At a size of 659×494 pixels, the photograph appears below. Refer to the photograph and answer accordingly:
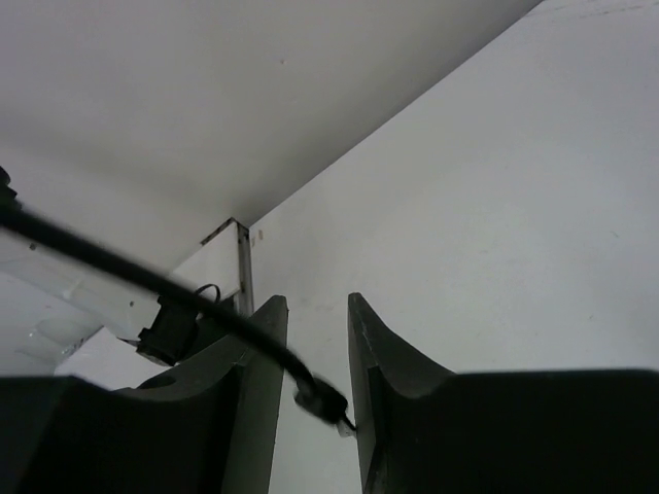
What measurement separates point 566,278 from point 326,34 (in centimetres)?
52.7

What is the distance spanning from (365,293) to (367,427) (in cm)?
41.4

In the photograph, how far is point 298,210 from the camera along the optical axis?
69.5cm

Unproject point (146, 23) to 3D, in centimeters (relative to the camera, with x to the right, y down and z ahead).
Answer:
(-27.2, -33.4, 59.1)

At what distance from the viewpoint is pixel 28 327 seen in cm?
92.1

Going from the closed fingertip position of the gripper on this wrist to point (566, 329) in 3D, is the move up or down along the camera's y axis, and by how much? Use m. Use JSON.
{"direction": "down", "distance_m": 0.047}

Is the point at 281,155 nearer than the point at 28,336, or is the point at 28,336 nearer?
the point at 281,155

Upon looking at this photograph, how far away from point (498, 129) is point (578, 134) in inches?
3.86

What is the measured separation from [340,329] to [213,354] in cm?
40.7

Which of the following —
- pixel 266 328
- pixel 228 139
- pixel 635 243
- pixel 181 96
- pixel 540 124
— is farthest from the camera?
pixel 228 139

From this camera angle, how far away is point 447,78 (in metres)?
0.637

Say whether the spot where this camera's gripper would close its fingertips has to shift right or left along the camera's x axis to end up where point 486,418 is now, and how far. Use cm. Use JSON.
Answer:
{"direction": "right", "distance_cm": 1.7}

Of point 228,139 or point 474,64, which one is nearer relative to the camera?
point 474,64

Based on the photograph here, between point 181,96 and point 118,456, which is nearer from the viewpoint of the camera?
point 118,456

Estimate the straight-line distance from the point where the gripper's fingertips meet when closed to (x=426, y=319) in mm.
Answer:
298

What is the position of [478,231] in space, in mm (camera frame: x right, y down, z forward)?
(160, -21, 444)

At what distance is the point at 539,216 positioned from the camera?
408 millimetres

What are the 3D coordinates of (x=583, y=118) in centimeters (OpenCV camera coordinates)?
(27.4, -14.3, 43.7)

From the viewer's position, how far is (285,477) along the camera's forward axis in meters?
0.423

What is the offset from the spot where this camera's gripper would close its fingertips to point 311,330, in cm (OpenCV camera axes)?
(-2.0, 8.3, 36.9)

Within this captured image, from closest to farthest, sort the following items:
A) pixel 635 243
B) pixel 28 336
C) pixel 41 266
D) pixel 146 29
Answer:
pixel 635 243
pixel 41 266
pixel 146 29
pixel 28 336

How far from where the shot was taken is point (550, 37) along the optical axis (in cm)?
53.8

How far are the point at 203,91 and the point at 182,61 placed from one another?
0.053 meters

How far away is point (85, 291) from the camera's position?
43.6 cm

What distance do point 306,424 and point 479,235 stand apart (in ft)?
0.918

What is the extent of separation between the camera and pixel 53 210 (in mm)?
735

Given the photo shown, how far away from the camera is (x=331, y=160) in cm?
80.2
